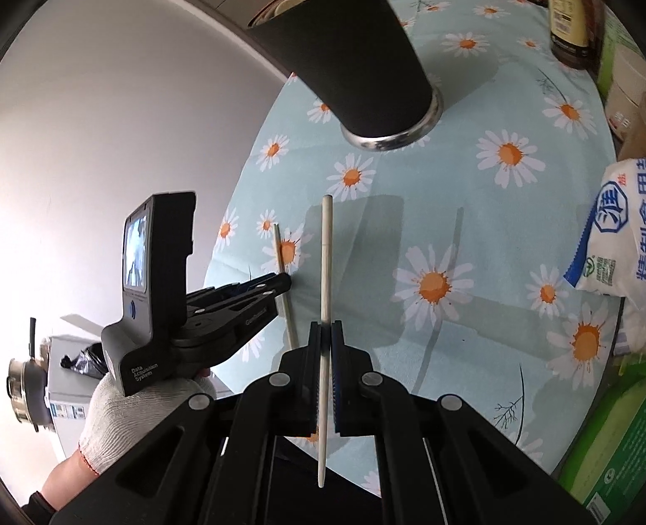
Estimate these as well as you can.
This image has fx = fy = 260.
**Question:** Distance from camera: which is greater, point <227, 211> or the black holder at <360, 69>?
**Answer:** point <227, 211>

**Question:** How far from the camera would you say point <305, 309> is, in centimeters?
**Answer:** 24 centimeters

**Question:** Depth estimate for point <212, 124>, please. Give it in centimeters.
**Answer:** 125 centimeters

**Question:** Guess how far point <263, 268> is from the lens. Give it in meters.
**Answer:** 0.29 meters

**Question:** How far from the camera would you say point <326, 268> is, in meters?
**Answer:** 0.12 meters

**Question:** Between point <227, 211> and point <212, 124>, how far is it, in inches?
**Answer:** 50 inches

